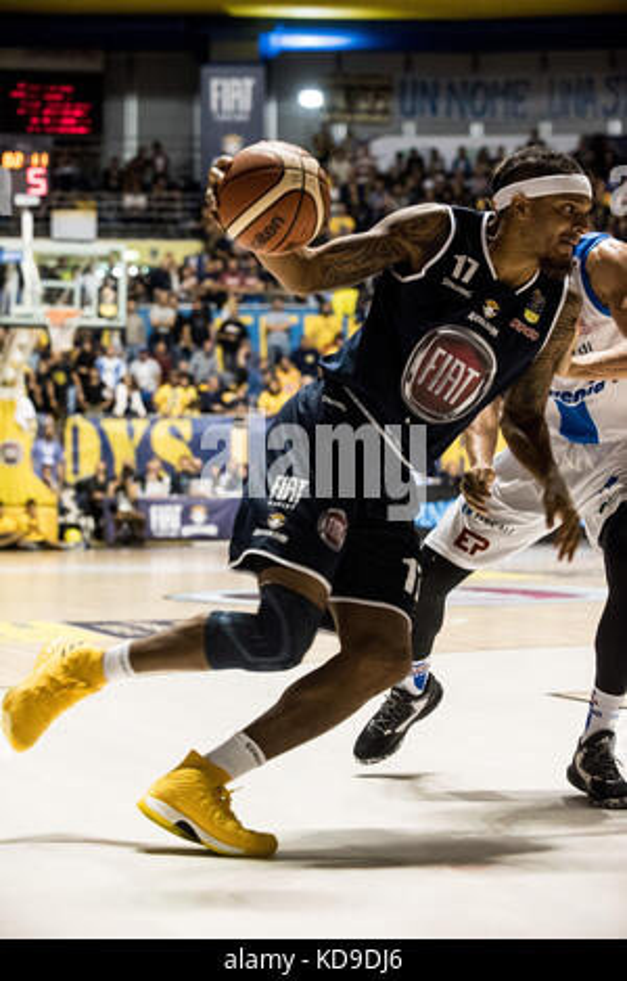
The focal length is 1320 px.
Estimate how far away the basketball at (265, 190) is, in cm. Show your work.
Edge pixels: (215, 197), (330, 197)
Actual size ~ 27.1 cm
Apparent size = 330 - 215 = 115 px
Distance from the camera = focal length * actual size / apparent size = 1320 * 27.1 / 115 = 311.1 cm
